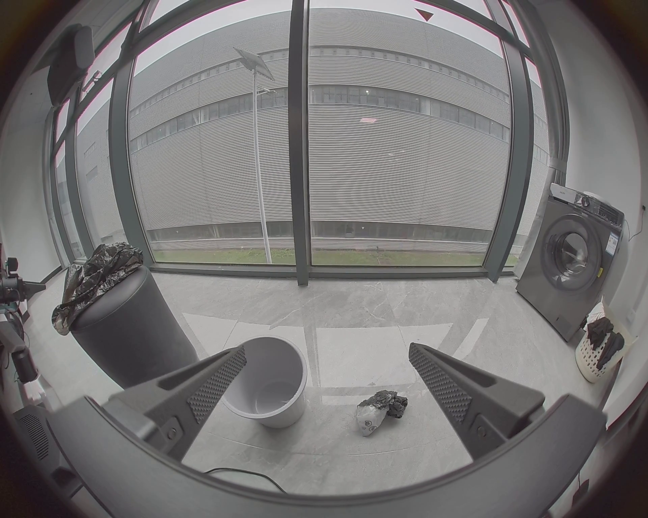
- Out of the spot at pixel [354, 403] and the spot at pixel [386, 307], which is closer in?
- The spot at pixel [354, 403]
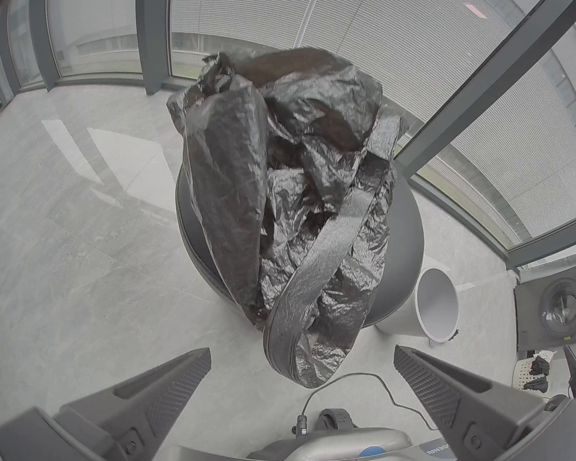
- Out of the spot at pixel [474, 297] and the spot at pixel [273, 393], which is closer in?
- The spot at pixel [273, 393]
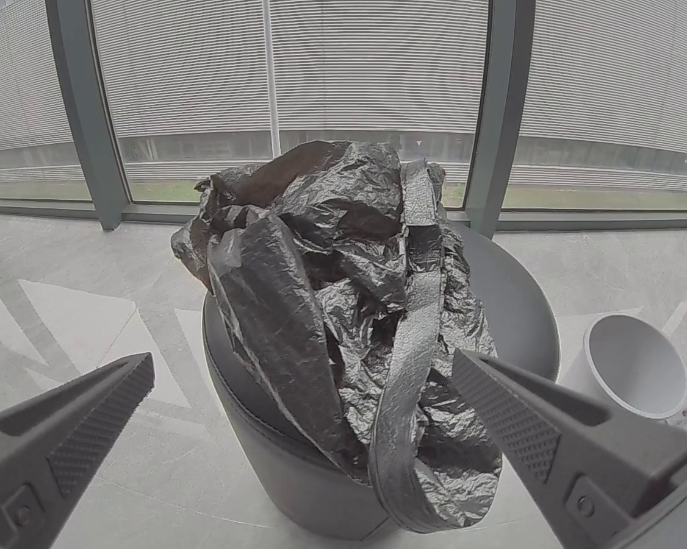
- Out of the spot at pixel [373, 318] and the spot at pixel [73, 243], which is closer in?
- The spot at pixel [373, 318]
